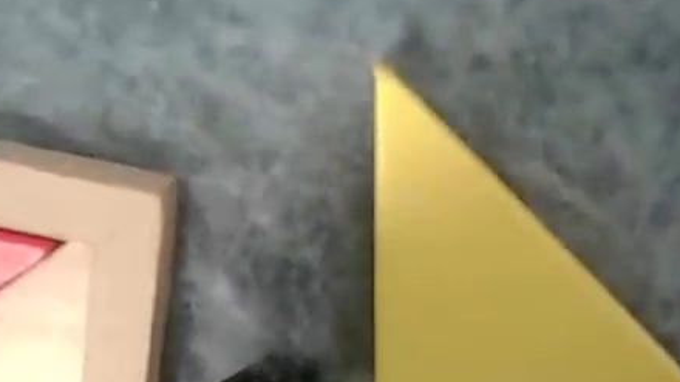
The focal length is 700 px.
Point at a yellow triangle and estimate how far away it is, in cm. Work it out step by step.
Location: (515, 371)
Opposite edges: (376, 340), (651, 340)
Apparent size = 651 - 376 = 275 px
Actual size ≈ 4.1 cm
Depth = focal length · actual size / apparent size = 700 · 4.1 / 275 = 10.4 cm
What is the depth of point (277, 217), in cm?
10.5
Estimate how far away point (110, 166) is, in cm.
9.9
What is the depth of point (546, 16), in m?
0.094
